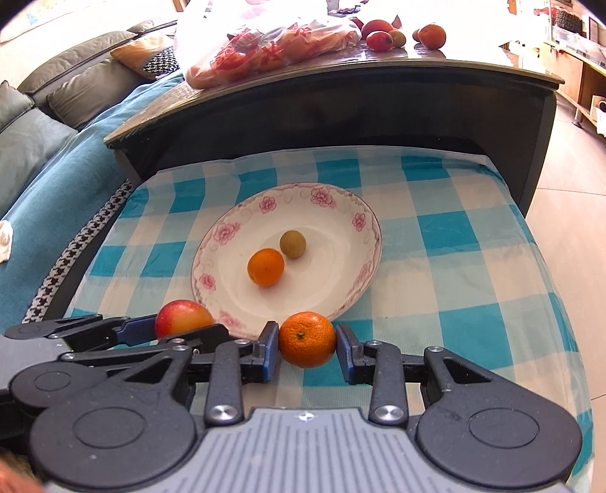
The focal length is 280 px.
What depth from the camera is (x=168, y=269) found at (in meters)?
0.319

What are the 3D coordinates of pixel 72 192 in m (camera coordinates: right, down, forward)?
(-0.369, -0.113, 0.325)

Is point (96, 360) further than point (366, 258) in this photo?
No

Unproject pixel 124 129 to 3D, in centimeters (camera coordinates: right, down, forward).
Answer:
(-26.7, -19.8, 31.8)

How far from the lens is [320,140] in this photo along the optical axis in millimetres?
333

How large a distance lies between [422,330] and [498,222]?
14.8cm

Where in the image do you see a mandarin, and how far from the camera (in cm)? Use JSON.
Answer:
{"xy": [307, 338], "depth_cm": 13.1}

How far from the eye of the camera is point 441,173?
306mm

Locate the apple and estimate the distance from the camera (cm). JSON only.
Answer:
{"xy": [184, 317], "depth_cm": 16.9}

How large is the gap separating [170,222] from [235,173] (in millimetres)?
118

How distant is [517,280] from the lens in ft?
0.657

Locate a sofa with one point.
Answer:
[57,114]

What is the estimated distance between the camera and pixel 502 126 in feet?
0.847

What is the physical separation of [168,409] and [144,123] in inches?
15.12

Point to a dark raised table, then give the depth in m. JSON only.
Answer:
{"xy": [341, 87], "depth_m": 0.268}

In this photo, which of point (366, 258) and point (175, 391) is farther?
point (366, 258)

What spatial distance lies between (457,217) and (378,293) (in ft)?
0.405

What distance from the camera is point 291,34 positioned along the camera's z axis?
0.251 m

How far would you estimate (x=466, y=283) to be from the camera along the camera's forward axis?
21.7 cm

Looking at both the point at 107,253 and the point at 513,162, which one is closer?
the point at 513,162

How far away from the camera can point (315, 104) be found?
291 mm
